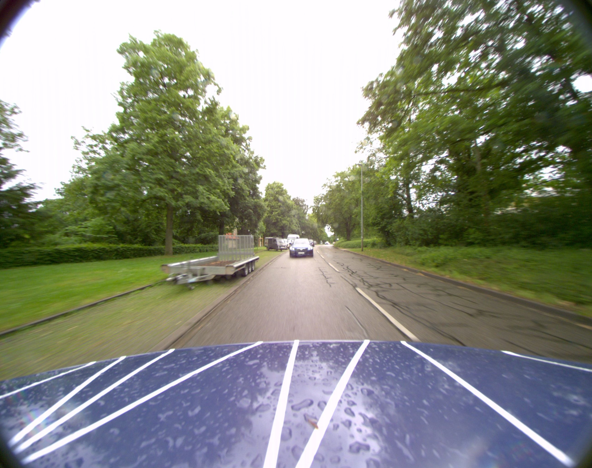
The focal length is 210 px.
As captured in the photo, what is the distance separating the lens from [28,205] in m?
13.7

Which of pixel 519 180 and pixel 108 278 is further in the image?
pixel 519 180

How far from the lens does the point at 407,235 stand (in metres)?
15.4

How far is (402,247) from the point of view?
56.5 feet

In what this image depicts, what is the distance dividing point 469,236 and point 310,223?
217ft

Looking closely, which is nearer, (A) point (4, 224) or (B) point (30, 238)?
(A) point (4, 224)

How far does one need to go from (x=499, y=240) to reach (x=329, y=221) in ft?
79.5

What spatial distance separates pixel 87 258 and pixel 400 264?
2211 centimetres

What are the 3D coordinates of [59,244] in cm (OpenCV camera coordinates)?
(-1725, 56, 1506)

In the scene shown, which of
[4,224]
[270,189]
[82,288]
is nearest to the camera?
[82,288]

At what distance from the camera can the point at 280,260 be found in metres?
15.0

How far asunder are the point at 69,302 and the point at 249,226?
18.2 meters

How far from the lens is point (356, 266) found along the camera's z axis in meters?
11.6

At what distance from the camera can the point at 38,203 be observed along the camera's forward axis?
13.9 meters

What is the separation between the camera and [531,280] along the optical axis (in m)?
5.27

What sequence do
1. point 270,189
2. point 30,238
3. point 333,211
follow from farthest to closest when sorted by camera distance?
point 270,189
point 333,211
point 30,238

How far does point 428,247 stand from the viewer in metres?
14.2

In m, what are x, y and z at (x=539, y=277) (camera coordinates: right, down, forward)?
(6.54, 1.11, 5.61)

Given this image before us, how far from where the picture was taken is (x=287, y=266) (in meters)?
11.7

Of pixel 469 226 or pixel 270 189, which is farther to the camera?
pixel 270 189

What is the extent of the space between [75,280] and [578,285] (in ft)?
45.8

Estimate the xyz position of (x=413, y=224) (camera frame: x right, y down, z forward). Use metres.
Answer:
(8.59, -0.89, 15.30)

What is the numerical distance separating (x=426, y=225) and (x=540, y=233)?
18.3ft
